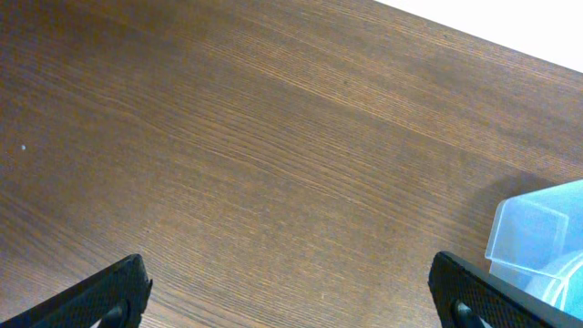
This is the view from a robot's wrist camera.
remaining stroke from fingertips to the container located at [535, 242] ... 16.9 centimeters
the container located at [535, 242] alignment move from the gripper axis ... 25.3 centimeters to the right; 13.5 centimeters down
